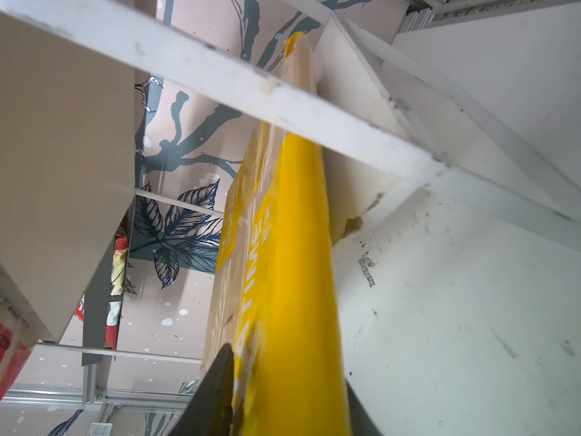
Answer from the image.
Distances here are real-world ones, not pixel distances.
Distance between pixel (x=30, y=181) and pixel (x=155, y=413) please
Answer in a sentence. distance from pixel (x=30, y=181) to pixel (x=155, y=413) is roughly 986 mm
Pixel (x=150, y=404) or pixel (x=30, y=181), farther from camera? Answer in a sentence. In this photo, of pixel (x=150, y=404) and pixel (x=30, y=181), the more distant one is pixel (x=150, y=404).
Does the camera see pixel (x=186, y=145) at a greater distance than pixel (x=306, y=109)? Write 1 for yes and 0 for no. 1
Distance from pixel (x=335, y=135) to pixel (x=186, y=145)? Answer in a sentence. distance from pixel (x=186, y=145) to pixel (x=335, y=135) is roughly 468 mm
In the actual world, pixel (x=203, y=87) is how far from pixel (x=306, y=109)? Answer in a sentence. The distance of pixel (x=203, y=87) from pixel (x=306, y=109) is about 29 mm.
Is pixel (x=335, y=135) more in the foreground than pixel (x=155, y=413)? Write 1 for yes and 0 for no. 1
